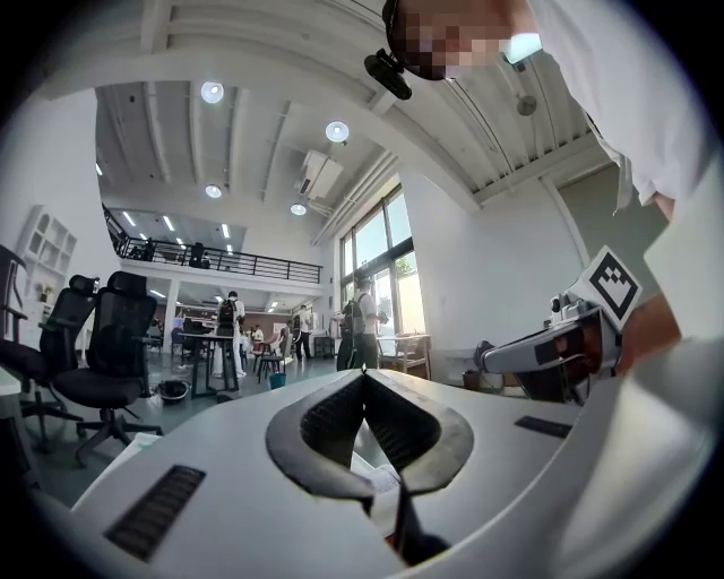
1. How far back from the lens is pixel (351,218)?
Roughly 5.81 m
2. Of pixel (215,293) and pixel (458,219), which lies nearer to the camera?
Pixel (458,219)
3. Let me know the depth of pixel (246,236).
Roughly 5.86 m
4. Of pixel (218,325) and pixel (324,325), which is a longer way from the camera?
Pixel (324,325)
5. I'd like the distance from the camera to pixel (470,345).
Roughly 2.17 m
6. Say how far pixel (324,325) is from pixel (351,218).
Roughly 4.15 m
